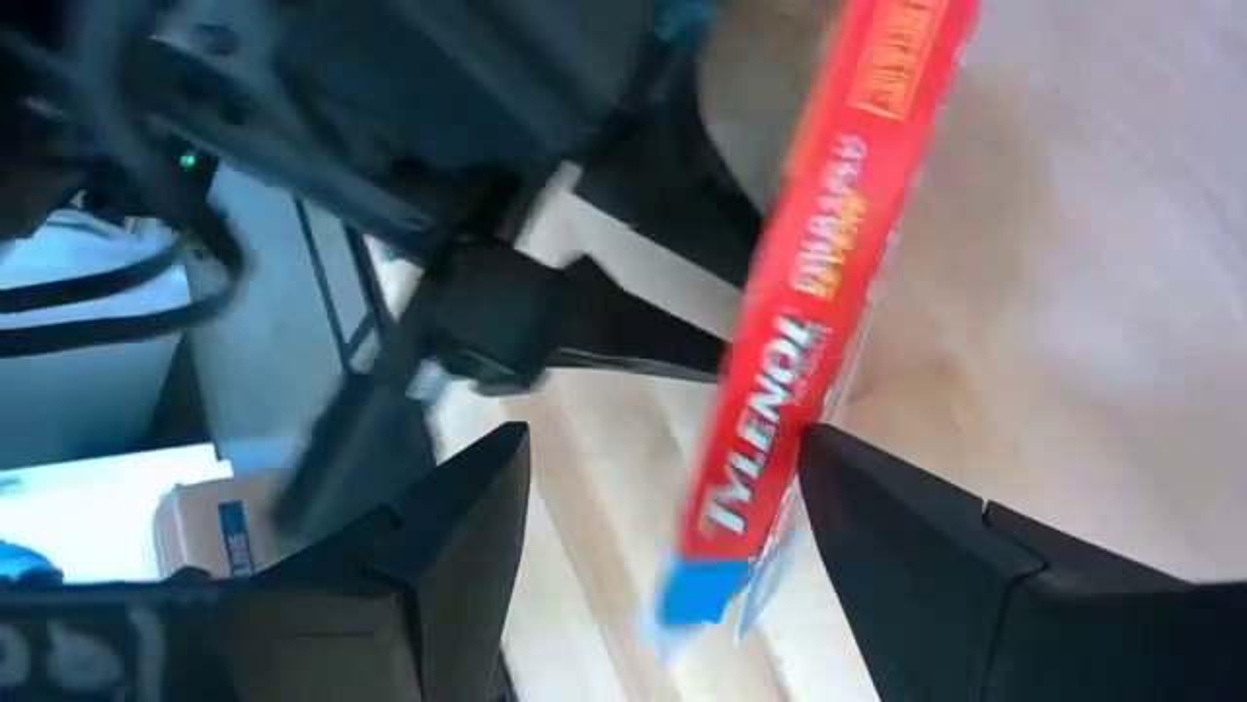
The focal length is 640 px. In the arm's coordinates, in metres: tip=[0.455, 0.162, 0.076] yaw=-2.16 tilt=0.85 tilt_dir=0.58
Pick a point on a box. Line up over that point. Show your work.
Box: at (819, 334)
Going straight down, the gripper lands at: (884, 410)
Offset right in the picture ~ 0.018 m, after correcting for the viewing angle (in raw pixels, the point is left of the landing spot)
Offset up in the picture ~ 0.022 m
Picture right, in the arm's axes = (cos(yaw), sin(yaw)) = (cos(-2.16), sin(-2.16)) = (-0.556, -0.831)
Picture up, in the arm's axes = (-sin(yaw), cos(yaw)) = (0.831, -0.556)
Move = offset right * picture right + offset up * picture up = 0.018 * (-0.556, -0.831) + 0.022 * (0.831, -0.556) = (0.008, -0.027) m
New position = tip + move = (0.455, 0.162) + (0.008, -0.027) = (0.463, 0.135) m
Length of the move = sqrt(0.008**2 + (-0.027)**2) = 0.028 m
Lined up to begin with (within 0.02 m)? 0.028 >= 0.02, so no
